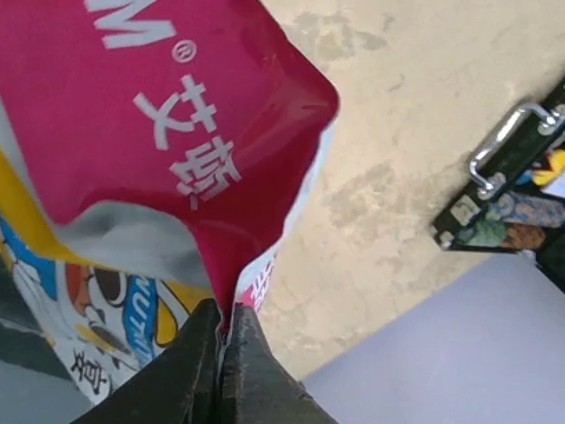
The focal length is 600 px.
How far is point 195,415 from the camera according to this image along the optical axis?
8.2cm

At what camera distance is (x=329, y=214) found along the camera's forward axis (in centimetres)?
63.0

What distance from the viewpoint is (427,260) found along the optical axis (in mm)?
822

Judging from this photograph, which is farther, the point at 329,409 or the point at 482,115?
the point at 329,409

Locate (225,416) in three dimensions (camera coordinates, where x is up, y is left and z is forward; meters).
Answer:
(-0.027, 0.008, 0.078)

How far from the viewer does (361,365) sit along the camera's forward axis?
94.4 cm

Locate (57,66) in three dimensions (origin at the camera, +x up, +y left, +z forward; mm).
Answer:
(42, 66, 170)

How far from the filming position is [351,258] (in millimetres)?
721

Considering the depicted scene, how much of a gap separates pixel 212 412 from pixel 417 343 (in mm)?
889

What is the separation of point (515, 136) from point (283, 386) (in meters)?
0.637

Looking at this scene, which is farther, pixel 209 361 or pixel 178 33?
pixel 178 33

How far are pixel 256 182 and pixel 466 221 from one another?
584 mm

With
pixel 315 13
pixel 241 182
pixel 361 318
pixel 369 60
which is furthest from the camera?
pixel 361 318

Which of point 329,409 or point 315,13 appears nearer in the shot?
point 315,13

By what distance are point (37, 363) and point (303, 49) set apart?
40.1 cm

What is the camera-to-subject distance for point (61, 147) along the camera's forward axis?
16.6cm

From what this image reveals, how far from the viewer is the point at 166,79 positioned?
167 millimetres

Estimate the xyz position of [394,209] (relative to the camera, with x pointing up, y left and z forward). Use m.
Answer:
(0.003, -0.126, 0.679)

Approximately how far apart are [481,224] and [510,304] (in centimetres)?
23.6

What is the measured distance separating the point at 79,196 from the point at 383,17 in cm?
35.6

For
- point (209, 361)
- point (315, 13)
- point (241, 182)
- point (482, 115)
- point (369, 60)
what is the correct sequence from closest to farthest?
point (209, 361)
point (241, 182)
point (315, 13)
point (369, 60)
point (482, 115)

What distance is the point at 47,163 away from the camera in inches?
6.53

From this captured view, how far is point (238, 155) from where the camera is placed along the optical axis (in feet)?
0.531
